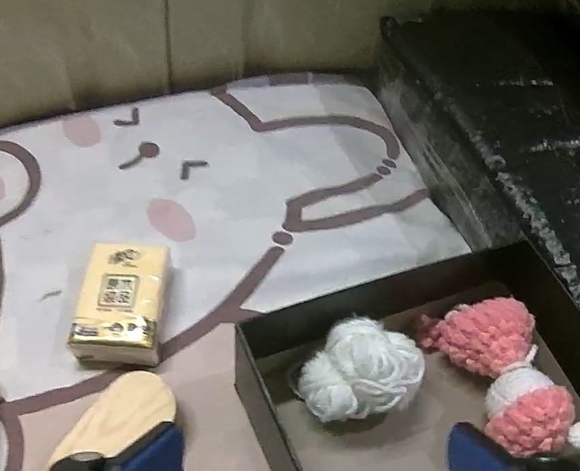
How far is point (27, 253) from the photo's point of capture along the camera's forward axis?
34.1 cm

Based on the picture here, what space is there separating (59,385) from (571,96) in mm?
454

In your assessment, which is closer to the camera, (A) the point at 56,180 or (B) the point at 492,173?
(B) the point at 492,173

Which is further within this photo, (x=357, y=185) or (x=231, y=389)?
(x=357, y=185)

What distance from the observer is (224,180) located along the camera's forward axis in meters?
0.400

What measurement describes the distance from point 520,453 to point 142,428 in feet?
0.682

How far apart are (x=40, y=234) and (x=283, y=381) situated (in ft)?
0.700

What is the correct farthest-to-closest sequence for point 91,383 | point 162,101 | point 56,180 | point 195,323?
point 162,101 → point 56,180 → point 195,323 → point 91,383

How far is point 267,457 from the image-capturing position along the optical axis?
0.849 ft

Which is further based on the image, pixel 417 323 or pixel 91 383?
pixel 417 323

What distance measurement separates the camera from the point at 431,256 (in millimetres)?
368

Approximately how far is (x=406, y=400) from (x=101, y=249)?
0.210 metres

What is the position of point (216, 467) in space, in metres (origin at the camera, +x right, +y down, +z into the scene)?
(-0.042, 0.126, 0.257)

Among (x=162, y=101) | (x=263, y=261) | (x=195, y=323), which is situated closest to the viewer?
(x=195, y=323)

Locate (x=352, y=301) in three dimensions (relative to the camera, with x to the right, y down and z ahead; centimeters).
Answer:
(3.4, 3.6, 27.5)

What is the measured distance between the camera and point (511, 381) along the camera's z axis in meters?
0.262

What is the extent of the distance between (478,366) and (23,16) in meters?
0.431

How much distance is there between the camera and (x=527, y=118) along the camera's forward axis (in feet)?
1.193

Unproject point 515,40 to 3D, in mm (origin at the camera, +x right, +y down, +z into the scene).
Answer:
(212, -196, 433)

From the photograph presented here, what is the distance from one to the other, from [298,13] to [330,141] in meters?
0.129

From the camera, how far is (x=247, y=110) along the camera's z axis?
449mm

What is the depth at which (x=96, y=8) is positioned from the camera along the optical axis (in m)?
0.375

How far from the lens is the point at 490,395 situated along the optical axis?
0.887 feet
